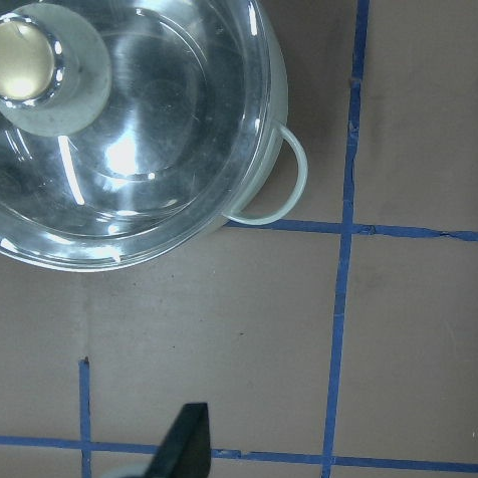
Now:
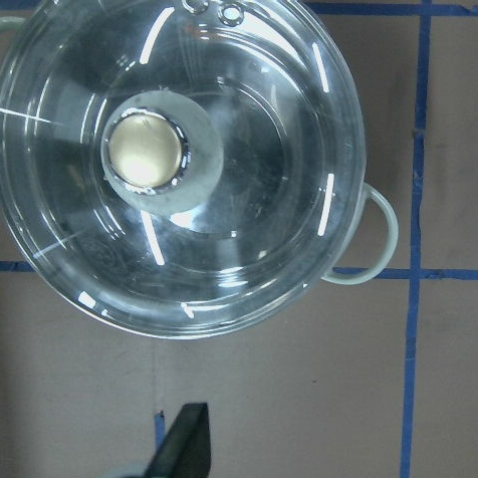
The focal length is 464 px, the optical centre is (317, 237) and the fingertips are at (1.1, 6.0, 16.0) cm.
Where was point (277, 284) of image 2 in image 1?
[181, 220]
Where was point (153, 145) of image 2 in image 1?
[24, 55]
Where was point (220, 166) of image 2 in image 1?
[107, 86]
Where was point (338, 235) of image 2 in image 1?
[243, 171]
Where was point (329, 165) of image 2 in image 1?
[238, 97]
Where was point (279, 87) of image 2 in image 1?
[199, 20]
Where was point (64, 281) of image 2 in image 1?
out of view
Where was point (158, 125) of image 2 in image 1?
[31, 34]
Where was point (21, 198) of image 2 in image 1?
out of view
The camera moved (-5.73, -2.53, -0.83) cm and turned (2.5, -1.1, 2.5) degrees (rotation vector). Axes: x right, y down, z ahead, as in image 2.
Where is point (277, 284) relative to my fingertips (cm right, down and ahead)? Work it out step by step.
In image 1: (181, 220)
Lens distortion: small
Without the rotation = (181, 220) rotated by (-2.5, 1.1, -2.5) degrees = (191, 246)
Shift in x = 191 − 277 = -86 px
Pixels from centre = 191 − 317 = -126 px
Depth = (focal length × move right − pixels from centre × move ahead) ÷ shift = (464 × (-5.73) − (-126) × (-0.83)) ÷ (-86) = (-2658.72 − 104.58) ÷ (-86) = -2763.3 ÷ (-86) = 32.1 cm
Right of the camera = (x − centre x) × depth ÷ focal length = (277 − 317) × 32.1 ÷ 464 = -2.8 cm
Down from the camera = (y − centre y) × depth ÷ focal length = (284 − 237) × 32.1 ÷ 464 = 3.3 cm
From the fingertips = (right, down, depth) − fingertips = (-2.8, 3.3, 32.1) − (1.1, 6.0, 16.0) = (-3.9, -2.7, 16.1) cm
Between the fingers? no
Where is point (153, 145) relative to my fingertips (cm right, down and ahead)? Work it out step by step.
In image 1: (24, 55)
Lens distortion: small
Without the rotation = (24, 55) rotated by (-2.5, 1.1, -2.5) degrees = (34, 92)
Shift in x = 34 − 153 = -119 px
Pixels from centre = 34 − 317 = -283 px
Depth = (focal length × move right − pixels from centre × move ahead) ÷ shift = (464 × (-5.73) − (-283) × (-0.83)) ÷ (-119) = (-2658.72 − 234.89) ÷ (-119) = -2893.61 ÷ (-119) = 24.3 cm
Right of the camera = (x − centre x) × depth ÷ focal length = (153 − 317) × 24.3 ÷ 464 = -8.6 cm
Down from the camera = (y − centre y) × depth ÷ focal length = (145 − 237) × 24.3 ÷ 464 = -4.8 cm
From the fingertips = (right, down, depth) − fingertips = (-8.6, -4.8, 24.3) − (1.1, 6.0, 16.0) = (-9.7, -10.8, 8.3) cm
Between the fingers? no
